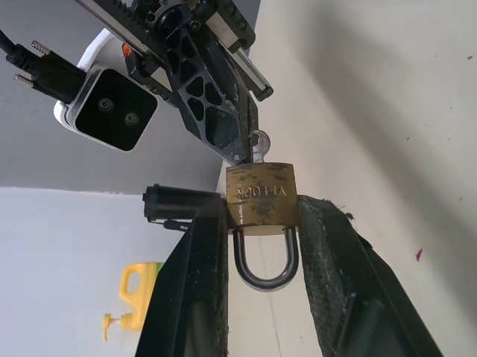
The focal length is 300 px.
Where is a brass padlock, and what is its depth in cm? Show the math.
Position in the image: (260, 195)
Edge pixels: (260, 162), (267, 290)
Size in the image = sqrt((267 - 260)^2 + (290 - 162)^2) = 128 px
True size: about 4.3 cm
Distance from the camera = focal length * true size / size in the image = 300 * 4.3 / 128 = 10.1 cm
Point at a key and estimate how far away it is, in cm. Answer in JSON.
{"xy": [257, 146], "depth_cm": 11.6}
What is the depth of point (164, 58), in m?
0.132
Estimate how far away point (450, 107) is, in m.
0.131
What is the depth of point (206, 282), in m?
0.063
